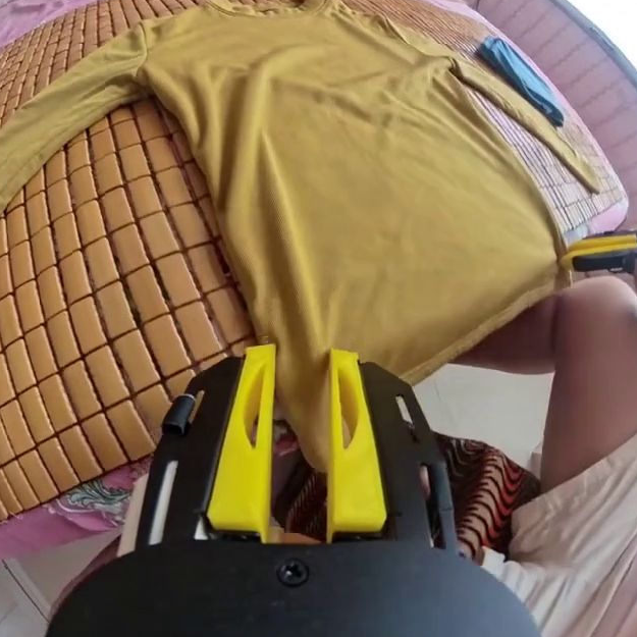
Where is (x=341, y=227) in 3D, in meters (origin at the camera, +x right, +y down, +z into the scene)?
(0.023, -0.086, 0.268)

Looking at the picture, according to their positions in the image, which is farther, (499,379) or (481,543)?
(499,379)

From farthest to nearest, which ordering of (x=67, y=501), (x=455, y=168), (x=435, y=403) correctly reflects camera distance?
(x=435, y=403), (x=455, y=168), (x=67, y=501)

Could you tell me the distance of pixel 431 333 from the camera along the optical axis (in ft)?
0.911

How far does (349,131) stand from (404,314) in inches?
8.64

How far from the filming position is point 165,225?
22.7cm

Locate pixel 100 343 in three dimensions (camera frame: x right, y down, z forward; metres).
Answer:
(-0.177, 0.017, 0.192)

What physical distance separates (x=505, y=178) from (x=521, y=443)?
1.248m

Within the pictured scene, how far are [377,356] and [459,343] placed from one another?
108 mm

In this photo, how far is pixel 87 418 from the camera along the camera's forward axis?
17.9cm

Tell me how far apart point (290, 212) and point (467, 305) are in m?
0.207

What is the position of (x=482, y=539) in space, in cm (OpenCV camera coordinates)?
(19.7, 25.0, 24.0)

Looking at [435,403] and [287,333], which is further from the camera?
[435,403]

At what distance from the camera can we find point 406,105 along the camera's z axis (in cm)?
34.0

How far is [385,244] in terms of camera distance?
27.7 cm

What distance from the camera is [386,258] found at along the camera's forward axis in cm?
27.4

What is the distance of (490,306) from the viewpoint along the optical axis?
1.000 ft

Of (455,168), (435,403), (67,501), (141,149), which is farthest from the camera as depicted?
(435,403)

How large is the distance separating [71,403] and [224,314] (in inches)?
6.07

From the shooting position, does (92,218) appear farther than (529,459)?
No

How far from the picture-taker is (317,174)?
0.274 metres

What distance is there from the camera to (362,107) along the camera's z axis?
316 mm

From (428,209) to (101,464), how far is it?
40.6cm
